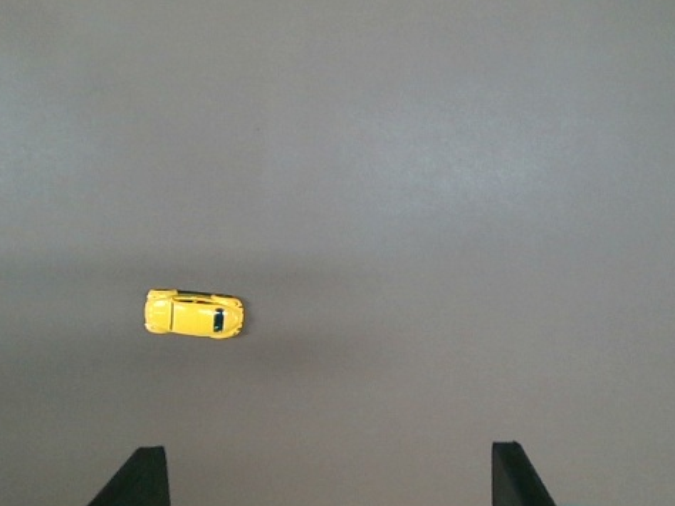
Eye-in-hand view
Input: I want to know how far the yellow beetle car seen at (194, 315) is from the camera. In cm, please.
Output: 58.1 centimetres
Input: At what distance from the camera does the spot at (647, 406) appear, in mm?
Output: 607 millimetres
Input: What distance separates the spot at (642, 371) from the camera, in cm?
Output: 60.3 centimetres
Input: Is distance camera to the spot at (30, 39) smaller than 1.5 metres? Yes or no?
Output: yes
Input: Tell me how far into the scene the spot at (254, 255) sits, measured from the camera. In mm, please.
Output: 615 millimetres
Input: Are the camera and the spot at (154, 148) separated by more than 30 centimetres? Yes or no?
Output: yes
